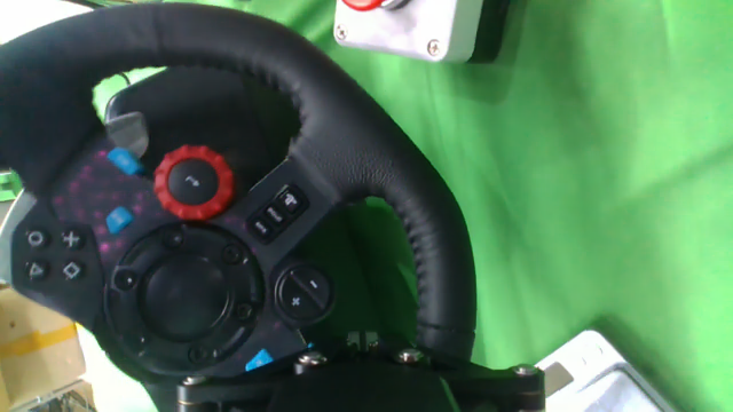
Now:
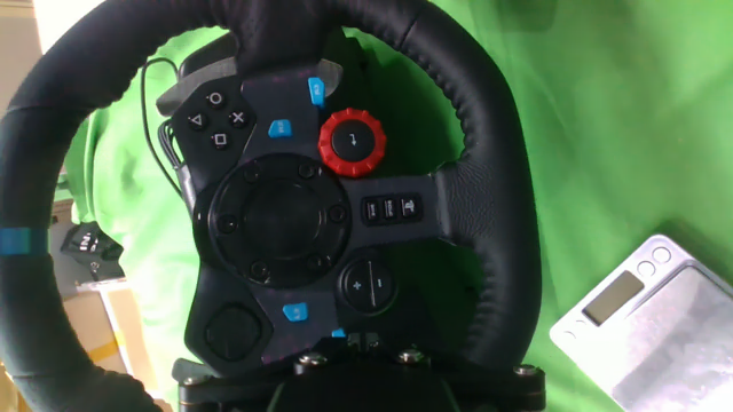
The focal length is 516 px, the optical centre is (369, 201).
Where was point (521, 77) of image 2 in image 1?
[471, 146]
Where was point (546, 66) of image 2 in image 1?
[497, 140]
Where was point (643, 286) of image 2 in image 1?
[572, 380]
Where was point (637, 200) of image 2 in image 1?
[575, 291]
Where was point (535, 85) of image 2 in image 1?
[484, 156]
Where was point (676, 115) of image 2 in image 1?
[621, 211]
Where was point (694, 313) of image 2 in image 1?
out of view
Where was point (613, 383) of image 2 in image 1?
out of view
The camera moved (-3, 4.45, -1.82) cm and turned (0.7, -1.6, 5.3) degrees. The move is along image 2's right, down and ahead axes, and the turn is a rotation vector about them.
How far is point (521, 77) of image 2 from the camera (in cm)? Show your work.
Same point in image 1: (471, 146)
Lens distortion: small
Without the rotation = (471, 146) rotated by (-0.7, 1.6, -5.3) degrees = (481, 142)
Parallax in y = 142 − 77 = 65 px
Pixels from centre = 142 − 201 = -59 px
Depth = (focal length × move down − pixels from centre × move ahead) / parallax = (516 × 4.45 − (-59) × (-1.82)) / 65 = (2296.2 − 107.38) / 65 = 2188.82 / 65 = 33.7 cm
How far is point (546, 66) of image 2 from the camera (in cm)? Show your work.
Same point in image 1: (497, 140)
Lens distortion: small
Without the rotation = (497, 140) rotated by (-0.7, 1.6, -5.3) degrees = (506, 134)
Parallax in y = 134 − 66 = 68 px
Pixels from centre = 134 − 201 = -67 px
Depth = (focal length × move down − pixels from centre × move ahead) / parallax = (516 × 4.45 − (-67) × (-1.82)) / 68 = (2296.2 − 121.94) / 68 = 2174.26 / 68 = 32.0 cm
